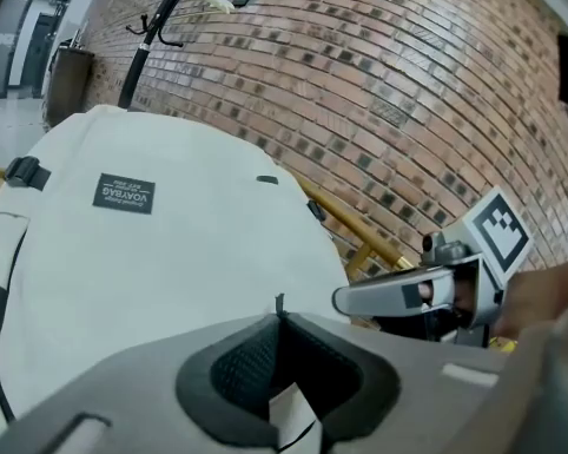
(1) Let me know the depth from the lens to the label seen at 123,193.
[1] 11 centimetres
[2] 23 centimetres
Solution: [1] 11 centimetres
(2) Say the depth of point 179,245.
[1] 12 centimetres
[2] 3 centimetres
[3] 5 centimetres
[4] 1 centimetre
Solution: [1] 12 centimetres
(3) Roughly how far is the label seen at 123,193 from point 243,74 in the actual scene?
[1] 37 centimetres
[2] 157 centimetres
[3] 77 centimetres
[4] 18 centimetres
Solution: [3] 77 centimetres
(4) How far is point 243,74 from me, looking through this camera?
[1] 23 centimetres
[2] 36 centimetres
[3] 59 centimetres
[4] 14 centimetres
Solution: [3] 59 centimetres
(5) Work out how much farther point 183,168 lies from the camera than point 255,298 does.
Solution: 3 centimetres
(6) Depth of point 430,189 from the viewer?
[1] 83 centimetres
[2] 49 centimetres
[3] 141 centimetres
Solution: [2] 49 centimetres
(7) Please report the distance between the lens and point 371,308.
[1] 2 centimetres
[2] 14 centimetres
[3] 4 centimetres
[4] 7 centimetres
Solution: [2] 14 centimetres
